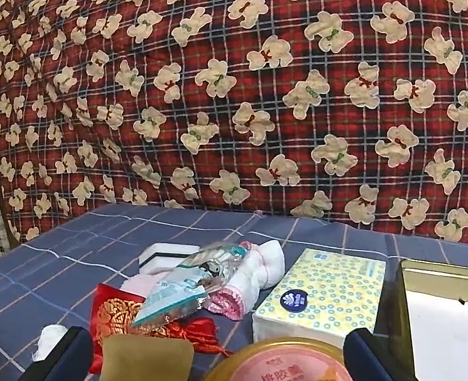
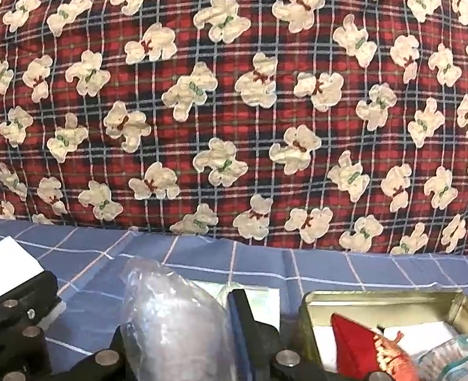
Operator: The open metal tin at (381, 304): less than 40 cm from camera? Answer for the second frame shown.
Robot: yes
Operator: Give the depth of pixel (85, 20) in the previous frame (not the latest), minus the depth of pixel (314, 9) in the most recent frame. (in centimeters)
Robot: 18.4 cm
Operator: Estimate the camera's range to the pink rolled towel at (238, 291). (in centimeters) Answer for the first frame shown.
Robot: about 27.5 cm
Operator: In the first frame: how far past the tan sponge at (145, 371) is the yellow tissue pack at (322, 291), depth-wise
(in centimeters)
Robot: about 7.9 cm
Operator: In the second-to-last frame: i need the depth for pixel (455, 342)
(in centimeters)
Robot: about 20.9 cm
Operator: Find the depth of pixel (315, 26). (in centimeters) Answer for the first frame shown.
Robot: about 43.0 cm
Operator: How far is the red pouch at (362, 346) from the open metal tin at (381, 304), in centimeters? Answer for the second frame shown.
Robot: about 14.9 cm
